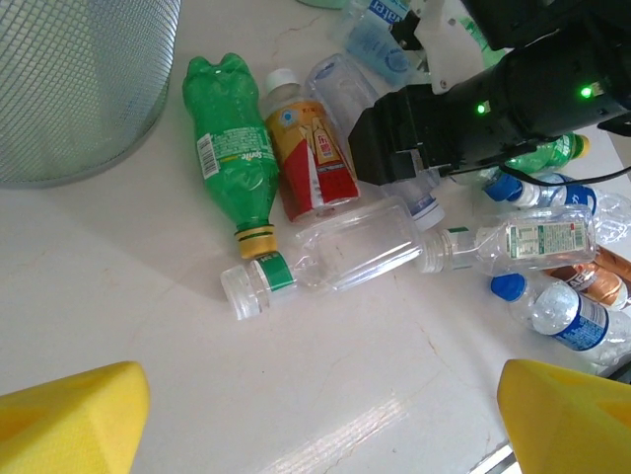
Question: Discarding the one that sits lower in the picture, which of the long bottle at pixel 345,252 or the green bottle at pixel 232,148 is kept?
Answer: the green bottle

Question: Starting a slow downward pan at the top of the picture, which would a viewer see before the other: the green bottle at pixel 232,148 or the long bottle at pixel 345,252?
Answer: the green bottle

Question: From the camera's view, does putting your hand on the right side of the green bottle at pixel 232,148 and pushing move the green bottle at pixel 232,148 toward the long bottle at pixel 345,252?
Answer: no

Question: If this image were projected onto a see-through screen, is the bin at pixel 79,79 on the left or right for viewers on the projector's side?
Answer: left

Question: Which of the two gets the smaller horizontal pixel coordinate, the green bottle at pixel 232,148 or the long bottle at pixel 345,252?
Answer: the green bottle

